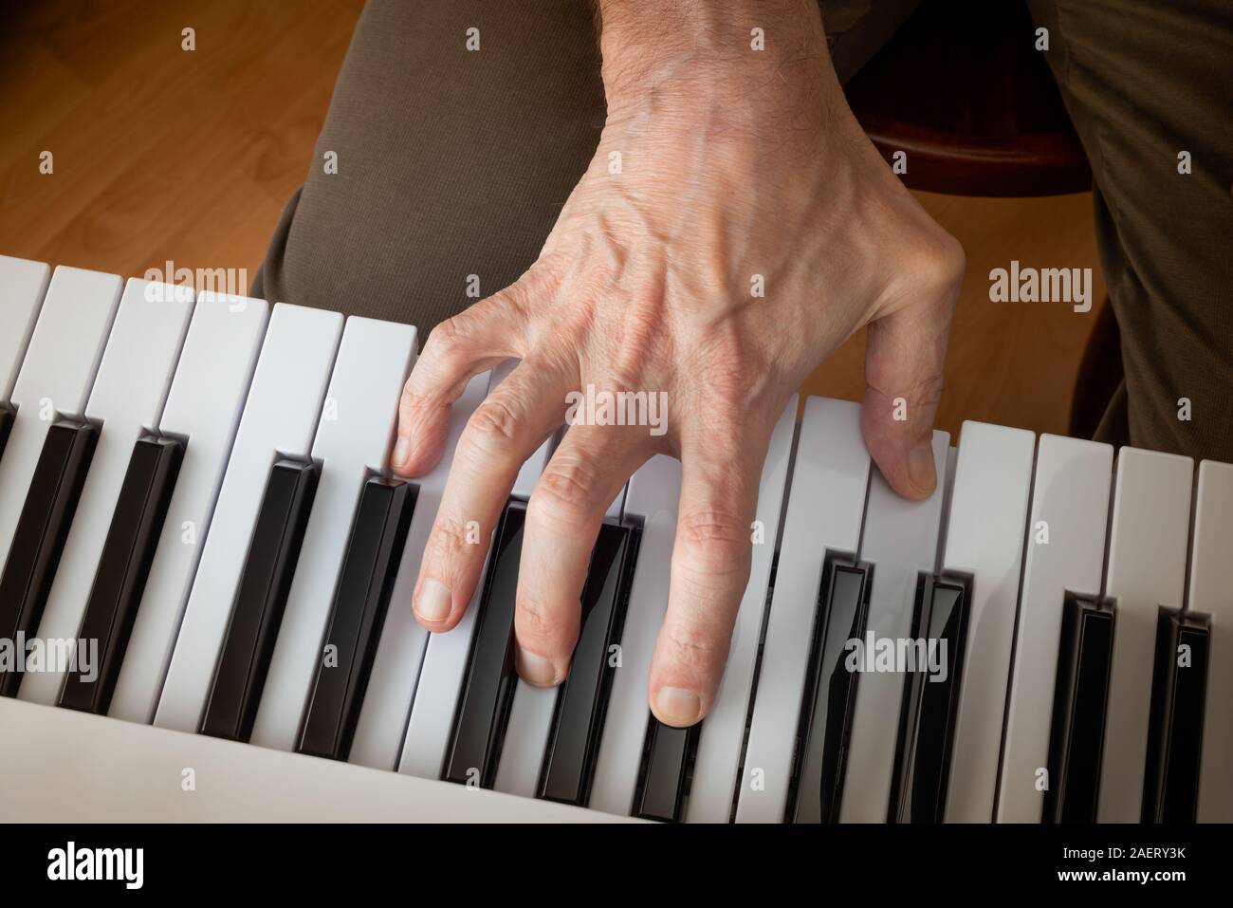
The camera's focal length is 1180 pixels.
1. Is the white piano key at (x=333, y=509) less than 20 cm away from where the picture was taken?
Nope.
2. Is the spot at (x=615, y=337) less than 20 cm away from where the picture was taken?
Nope.
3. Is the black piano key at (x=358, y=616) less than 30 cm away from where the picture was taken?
Nope.
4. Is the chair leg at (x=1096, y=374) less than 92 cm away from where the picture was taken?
Yep.
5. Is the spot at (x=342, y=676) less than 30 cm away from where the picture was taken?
Nope.
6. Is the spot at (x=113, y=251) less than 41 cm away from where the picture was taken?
Nope.
